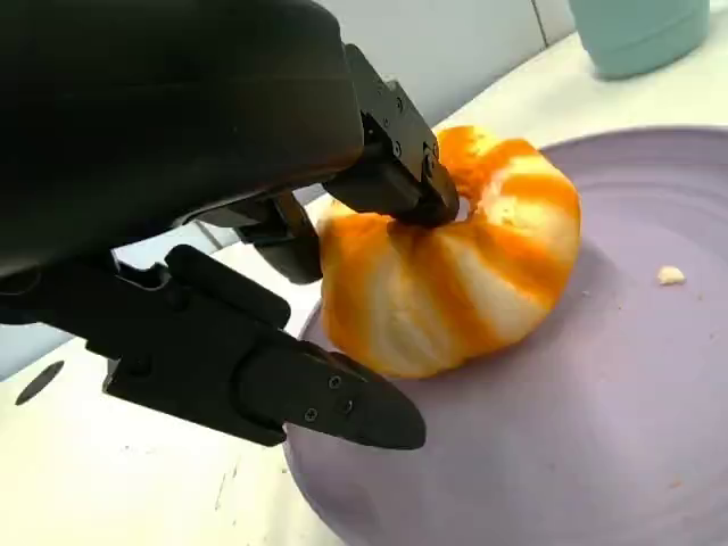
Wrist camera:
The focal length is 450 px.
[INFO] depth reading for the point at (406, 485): 14.1 cm
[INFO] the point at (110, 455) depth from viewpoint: 26.3 cm
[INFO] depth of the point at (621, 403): 12.6 cm
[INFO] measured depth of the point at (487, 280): 13.4 cm
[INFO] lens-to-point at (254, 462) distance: 19.5 cm
